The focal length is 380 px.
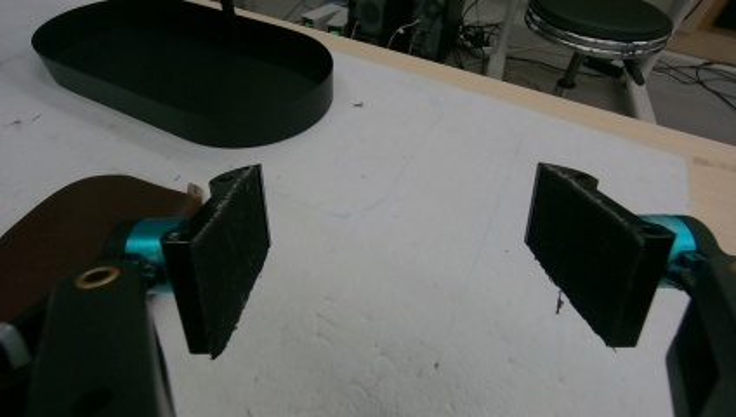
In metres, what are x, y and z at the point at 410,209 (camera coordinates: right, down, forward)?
(0.030, 0.000, 0.257)

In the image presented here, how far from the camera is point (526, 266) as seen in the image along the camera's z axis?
0.23m

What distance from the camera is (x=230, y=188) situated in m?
0.09

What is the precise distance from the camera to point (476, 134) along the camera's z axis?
31.8 centimetres

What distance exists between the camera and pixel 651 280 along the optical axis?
0.250 ft

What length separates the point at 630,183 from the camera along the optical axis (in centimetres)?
28.3

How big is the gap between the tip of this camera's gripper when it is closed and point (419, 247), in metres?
0.13

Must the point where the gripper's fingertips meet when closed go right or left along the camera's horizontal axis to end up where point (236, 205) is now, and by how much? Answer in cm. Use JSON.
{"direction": "left", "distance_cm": 4.1}

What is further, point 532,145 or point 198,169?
point 532,145

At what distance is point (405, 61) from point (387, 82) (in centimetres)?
7.2

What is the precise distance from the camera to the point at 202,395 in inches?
6.81

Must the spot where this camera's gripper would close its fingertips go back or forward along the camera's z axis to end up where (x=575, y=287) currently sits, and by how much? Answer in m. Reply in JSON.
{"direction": "back", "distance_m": 0.018}

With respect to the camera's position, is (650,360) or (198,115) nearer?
(650,360)

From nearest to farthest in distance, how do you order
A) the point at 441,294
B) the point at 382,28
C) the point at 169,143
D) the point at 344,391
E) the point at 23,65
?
1. the point at 344,391
2. the point at 441,294
3. the point at 169,143
4. the point at 23,65
5. the point at 382,28

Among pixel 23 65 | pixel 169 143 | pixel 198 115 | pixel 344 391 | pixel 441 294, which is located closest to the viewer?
pixel 344 391

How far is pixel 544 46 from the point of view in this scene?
6.034ft

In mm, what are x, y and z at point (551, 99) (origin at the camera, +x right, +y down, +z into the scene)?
(185, -110, 376)

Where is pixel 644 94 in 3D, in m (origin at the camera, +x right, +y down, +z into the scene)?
(1.066, -0.440, 1.430)

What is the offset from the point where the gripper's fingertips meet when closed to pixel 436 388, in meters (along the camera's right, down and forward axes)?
(0.025, 0.077, 0.067)

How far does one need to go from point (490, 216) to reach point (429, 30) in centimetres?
148.4

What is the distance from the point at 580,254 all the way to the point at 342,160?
0.21 meters

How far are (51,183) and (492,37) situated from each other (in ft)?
6.28

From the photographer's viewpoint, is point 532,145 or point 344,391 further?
point 532,145

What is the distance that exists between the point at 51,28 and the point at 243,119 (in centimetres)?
25.8

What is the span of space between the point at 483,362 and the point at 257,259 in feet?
0.45

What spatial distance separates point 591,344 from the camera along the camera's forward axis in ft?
0.65

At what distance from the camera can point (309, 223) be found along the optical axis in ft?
0.80
